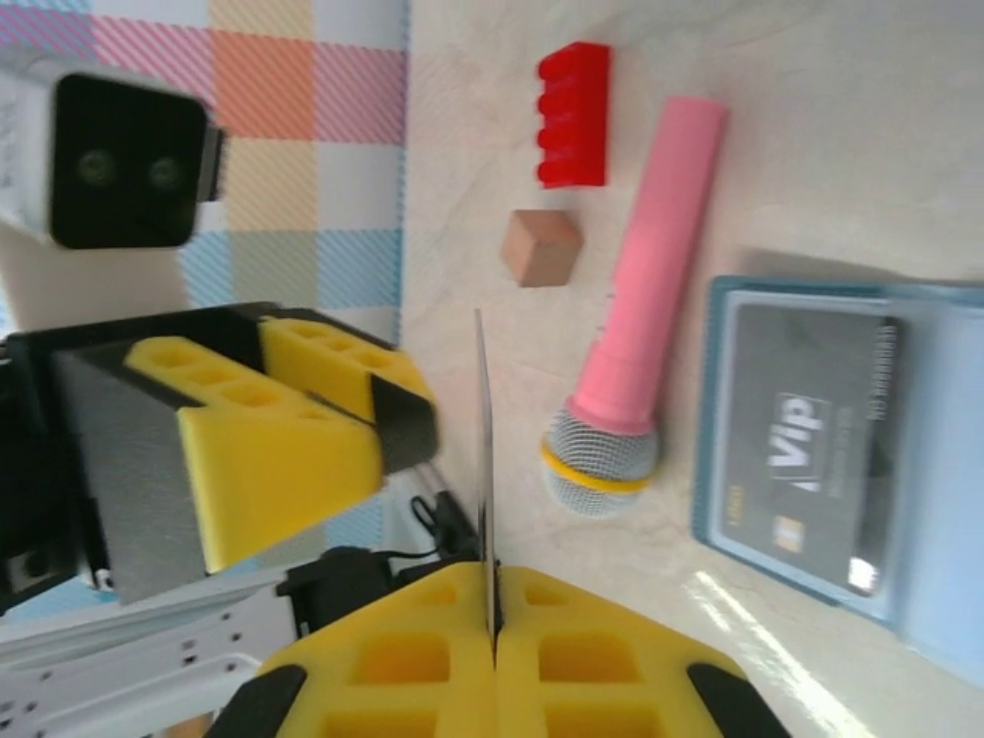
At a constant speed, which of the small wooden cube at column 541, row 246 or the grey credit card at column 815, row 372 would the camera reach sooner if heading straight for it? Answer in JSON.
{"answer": "the grey credit card"}
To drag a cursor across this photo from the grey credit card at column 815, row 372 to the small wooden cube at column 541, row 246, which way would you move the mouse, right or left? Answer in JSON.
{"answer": "left"}
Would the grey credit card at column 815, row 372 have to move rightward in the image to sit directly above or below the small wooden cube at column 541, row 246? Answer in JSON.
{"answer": "no"}
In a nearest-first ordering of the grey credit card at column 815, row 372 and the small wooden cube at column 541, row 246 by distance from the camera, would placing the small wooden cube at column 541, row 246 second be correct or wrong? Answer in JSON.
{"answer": "correct"}
